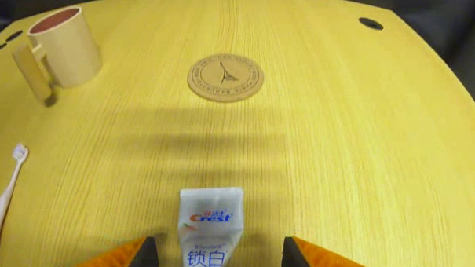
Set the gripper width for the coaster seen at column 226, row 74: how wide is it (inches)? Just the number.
3.6
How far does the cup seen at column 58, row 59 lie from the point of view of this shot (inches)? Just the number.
10.2
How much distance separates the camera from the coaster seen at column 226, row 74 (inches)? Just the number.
11.7
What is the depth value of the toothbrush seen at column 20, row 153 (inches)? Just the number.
8.9
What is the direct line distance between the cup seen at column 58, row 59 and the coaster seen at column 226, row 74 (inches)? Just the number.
8.5
